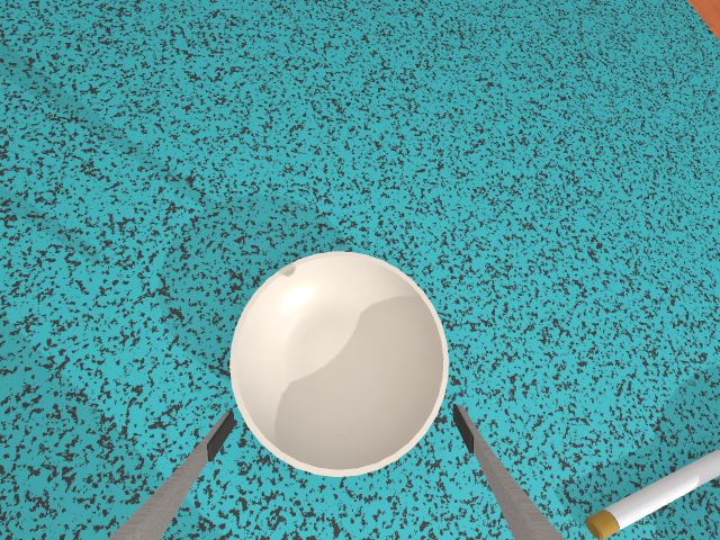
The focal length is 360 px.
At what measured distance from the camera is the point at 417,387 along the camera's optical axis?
0.20 m

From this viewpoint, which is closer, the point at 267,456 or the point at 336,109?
the point at 267,456

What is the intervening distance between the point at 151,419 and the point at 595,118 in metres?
0.40

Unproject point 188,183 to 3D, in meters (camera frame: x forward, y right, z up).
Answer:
(0.236, -0.112, 0.056)

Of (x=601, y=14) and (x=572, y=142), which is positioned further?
(x=601, y=14)

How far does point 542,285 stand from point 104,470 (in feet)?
0.92

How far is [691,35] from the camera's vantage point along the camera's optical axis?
14.68 inches

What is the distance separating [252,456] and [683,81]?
1.596ft

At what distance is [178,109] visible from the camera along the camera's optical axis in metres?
0.25

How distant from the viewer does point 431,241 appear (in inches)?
9.84

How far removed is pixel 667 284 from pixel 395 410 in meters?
0.23

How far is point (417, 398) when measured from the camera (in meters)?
0.20

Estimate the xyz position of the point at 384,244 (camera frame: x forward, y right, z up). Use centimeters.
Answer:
(24.4, 1.6, 1.7)

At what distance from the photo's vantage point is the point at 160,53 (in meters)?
0.27

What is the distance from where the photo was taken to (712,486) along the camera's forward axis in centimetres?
22.5

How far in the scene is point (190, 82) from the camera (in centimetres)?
26.1

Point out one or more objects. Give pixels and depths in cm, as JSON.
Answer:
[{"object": "pen", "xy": [654, 496], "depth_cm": 20.7}, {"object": "bowl", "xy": [339, 363], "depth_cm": 21.0}]

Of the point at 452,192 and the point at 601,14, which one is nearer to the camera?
the point at 452,192
